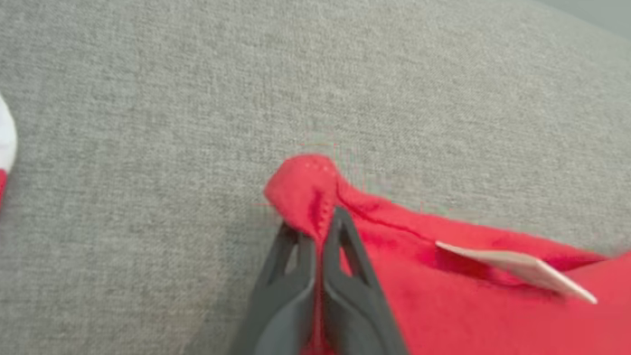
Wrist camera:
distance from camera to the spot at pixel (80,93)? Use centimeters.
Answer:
It's roughly 11.8 cm from the lens.
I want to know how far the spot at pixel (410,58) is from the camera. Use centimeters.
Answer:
That's 18.7 cm.
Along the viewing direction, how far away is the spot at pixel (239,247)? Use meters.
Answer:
The camera is 0.115 m from the spot at pixel (239,247).
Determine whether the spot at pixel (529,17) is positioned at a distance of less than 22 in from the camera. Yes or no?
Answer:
Yes.
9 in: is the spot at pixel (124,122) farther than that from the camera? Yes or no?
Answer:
No.
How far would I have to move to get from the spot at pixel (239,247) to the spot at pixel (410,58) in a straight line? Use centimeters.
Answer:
approx 11.5 cm
